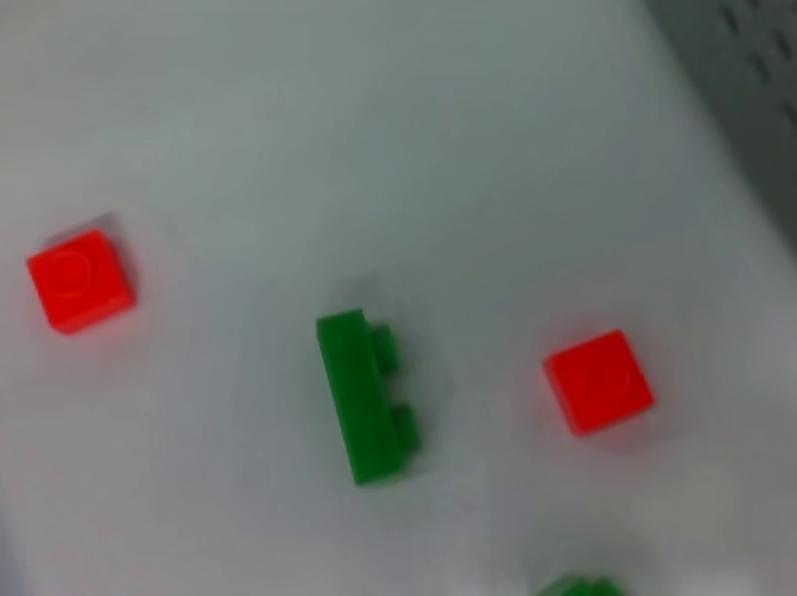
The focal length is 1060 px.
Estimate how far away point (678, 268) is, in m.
0.219
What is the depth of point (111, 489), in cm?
20.7
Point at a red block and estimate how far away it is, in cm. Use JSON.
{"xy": [78, 278], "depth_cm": 21.1}
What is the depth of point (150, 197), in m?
0.224
